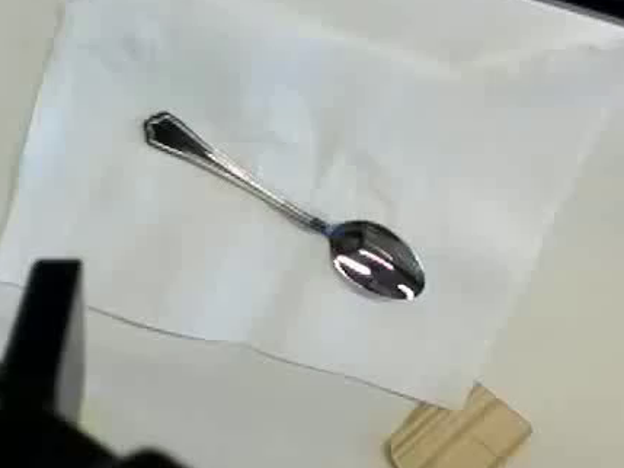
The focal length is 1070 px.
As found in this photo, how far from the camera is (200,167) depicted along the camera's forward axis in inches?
21.74

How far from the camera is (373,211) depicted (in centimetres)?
57.7

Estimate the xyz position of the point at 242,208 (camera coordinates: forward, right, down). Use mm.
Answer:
(564, -38, -14)

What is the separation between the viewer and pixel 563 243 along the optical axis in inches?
23.78

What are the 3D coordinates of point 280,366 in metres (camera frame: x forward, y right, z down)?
(0.602, -0.019, 0.074)

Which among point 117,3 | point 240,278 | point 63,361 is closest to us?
point 63,361

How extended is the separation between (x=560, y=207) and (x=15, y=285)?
0.972ft

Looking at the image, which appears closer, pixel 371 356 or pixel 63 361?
pixel 63 361

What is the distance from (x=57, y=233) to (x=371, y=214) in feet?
0.549

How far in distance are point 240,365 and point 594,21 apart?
26.0 cm

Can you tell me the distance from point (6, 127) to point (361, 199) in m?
0.190

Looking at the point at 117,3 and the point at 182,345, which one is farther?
the point at 182,345

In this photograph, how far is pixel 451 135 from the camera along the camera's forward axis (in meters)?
0.571

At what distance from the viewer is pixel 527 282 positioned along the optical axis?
0.608 m

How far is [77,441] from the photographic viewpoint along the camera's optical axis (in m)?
0.106

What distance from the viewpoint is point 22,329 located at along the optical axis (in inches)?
5.17

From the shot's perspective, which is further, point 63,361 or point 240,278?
point 240,278

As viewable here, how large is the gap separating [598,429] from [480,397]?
0.248 feet

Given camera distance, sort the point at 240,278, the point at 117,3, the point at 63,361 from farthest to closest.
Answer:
1. the point at 240,278
2. the point at 117,3
3. the point at 63,361

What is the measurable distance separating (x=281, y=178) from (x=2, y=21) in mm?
164

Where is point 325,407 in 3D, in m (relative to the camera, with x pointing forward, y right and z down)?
(0.615, 0.006, 0.098)

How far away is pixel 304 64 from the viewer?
1.781 feet

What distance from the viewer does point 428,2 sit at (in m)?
0.544
